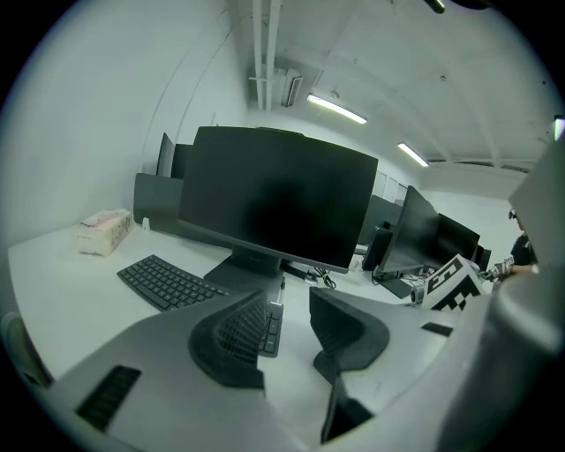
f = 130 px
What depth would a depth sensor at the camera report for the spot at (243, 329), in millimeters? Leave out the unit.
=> 64
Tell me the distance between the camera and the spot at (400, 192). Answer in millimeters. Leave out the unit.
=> 3195
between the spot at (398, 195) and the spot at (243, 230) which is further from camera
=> spot at (398, 195)
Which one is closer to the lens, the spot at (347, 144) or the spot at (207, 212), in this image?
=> spot at (207, 212)
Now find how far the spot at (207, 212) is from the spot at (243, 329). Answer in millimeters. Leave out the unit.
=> 365
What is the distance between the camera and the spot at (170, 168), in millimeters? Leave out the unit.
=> 549
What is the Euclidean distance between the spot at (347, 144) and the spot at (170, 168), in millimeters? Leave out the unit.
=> 3355
